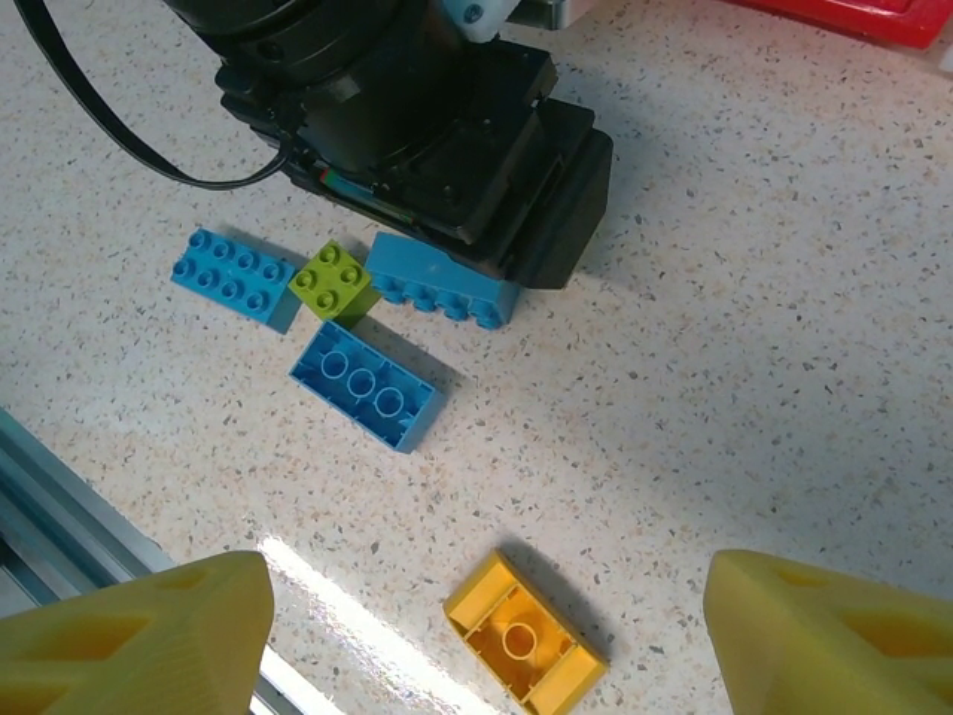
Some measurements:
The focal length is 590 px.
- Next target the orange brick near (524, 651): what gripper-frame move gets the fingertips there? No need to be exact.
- Right by 16 mm, down by 123 mm, forward by 81 mm.
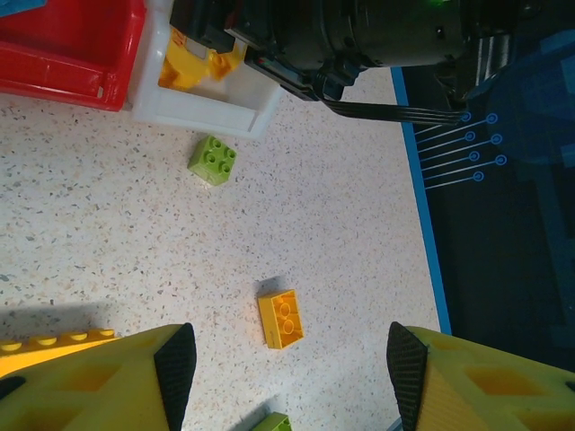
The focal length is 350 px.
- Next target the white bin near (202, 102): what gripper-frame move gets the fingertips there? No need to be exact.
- Left by 73 mm, up by 26 mm, forward by 220 mm.
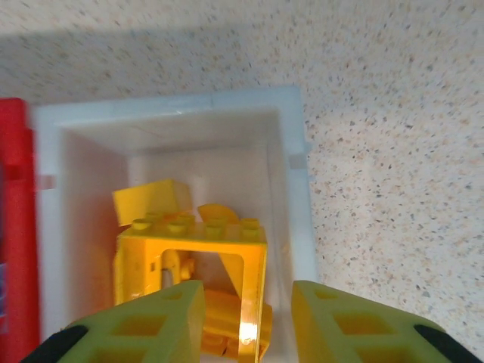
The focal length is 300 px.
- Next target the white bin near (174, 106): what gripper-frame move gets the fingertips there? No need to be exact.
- Left by 33 mm, up by 45 mm, forward by 66 mm.
